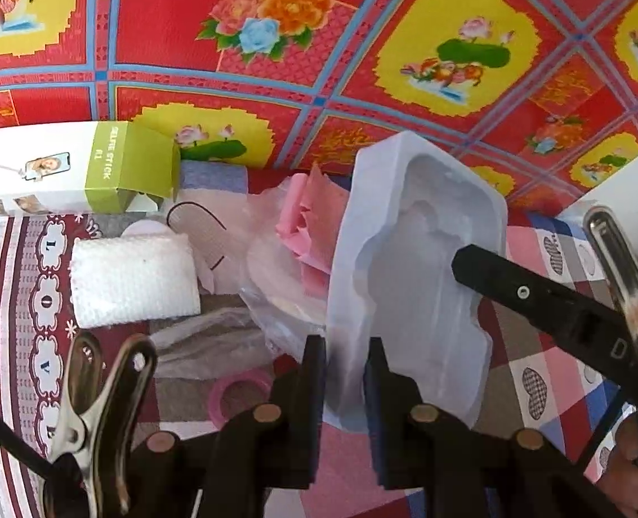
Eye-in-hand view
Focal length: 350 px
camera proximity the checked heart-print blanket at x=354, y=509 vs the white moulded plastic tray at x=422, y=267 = the white moulded plastic tray
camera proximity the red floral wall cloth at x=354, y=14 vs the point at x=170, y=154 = the red floral wall cloth at x=354, y=14
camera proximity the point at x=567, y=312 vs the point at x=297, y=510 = the point at x=567, y=312
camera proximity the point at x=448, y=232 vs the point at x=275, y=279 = the point at x=448, y=232
